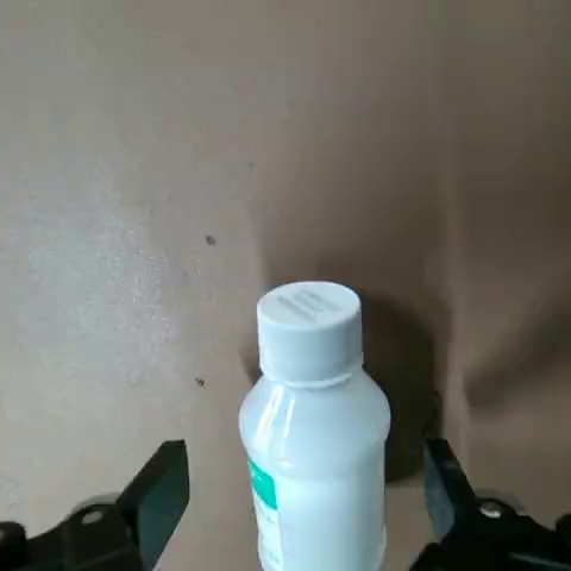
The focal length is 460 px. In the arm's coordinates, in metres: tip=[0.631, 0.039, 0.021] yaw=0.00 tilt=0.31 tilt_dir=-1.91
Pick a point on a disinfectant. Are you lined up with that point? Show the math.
Disinfectant: at (312, 440)
Going straight down, the gripper lands at: (309, 448)
Error right in the picture ~ 0.005 m
Error up in the picture ~ 0.025 m
Picture right, in the arm's axes = (cos(yaw), sin(yaw)) = (cos(0.00), sin(0.00)) = (1.000, 0.000)
Picture up, in the arm's axes = (-sin(yaw), cos(yaw)) = (0.000, 1.000)
Move = error right * picture right + error up * picture up = 0.005 * (1.000, 0.000) + 0.025 * (0.000, 1.000) = (0.005, 0.025) m
Goal = tip + move = (0.631, 0.039) + (0.005, 0.025) = (0.636, 0.064) m
Length of the move = sqrt(0.005**2 + 0.025**2) = 0.025 m
Lined up (within 0.02 m)? 0.025 >= 0.02, so no
